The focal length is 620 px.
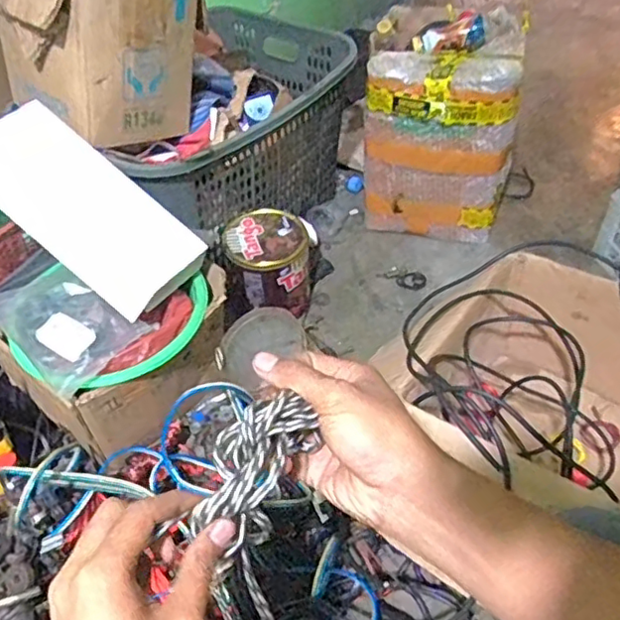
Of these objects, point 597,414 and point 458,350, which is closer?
point 458,350

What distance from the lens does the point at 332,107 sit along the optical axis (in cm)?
114.9

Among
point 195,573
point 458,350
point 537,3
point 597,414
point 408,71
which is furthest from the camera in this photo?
point 537,3

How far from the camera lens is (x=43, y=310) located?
2.765 ft

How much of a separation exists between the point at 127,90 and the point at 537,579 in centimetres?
83.6

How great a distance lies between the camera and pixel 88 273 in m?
0.84

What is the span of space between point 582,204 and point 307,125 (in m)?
0.57

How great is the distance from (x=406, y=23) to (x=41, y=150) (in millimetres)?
751

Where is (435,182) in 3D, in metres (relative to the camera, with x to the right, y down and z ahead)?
(0.226, -0.229, 1.121)

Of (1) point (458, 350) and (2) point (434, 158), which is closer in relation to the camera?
(1) point (458, 350)

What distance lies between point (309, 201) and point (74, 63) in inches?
19.71

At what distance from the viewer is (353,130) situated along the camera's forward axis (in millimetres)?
1483

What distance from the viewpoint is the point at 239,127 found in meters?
1.06

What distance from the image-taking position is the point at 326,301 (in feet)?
3.74

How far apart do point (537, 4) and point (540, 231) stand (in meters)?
0.97

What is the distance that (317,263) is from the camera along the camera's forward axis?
46.43 inches

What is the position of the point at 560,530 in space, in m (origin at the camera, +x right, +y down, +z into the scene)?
(0.138, 0.121, 0.336)

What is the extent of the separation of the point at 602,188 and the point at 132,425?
1.00 metres

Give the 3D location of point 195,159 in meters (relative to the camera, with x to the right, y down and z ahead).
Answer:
(-0.170, -0.224, 0.928)

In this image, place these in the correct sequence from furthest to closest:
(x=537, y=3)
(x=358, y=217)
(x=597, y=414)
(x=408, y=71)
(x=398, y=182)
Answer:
(x=537, y=3) → (x=358, y=217) → (x=398, y=182) → (x=408, y=71) → (x=597, y=414)

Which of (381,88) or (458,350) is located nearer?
(458,350)

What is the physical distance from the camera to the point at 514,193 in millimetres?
1250

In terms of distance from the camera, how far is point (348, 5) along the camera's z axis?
164.6 cm
